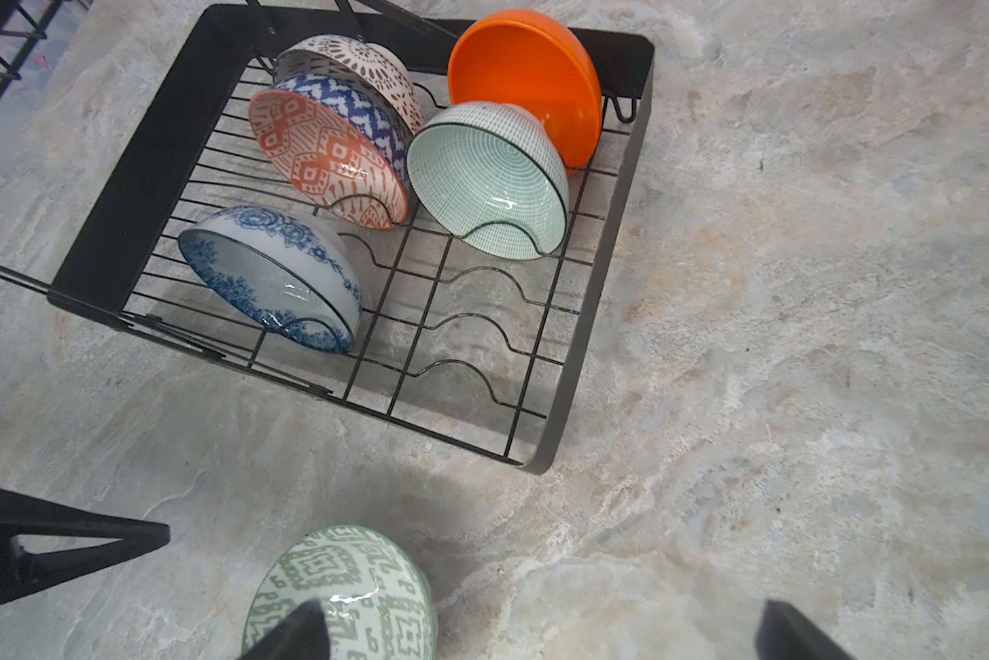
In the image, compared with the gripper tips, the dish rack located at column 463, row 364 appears higher.
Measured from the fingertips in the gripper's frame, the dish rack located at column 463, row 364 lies 2 inches to the left, 3 inches down and 10 inches forward.
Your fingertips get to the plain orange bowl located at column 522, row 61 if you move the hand 0 inches to the left, 5 inches up and 12 inches forward.
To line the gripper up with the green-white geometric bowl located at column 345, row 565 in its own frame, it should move 5 inches to the left and 6 inches down.
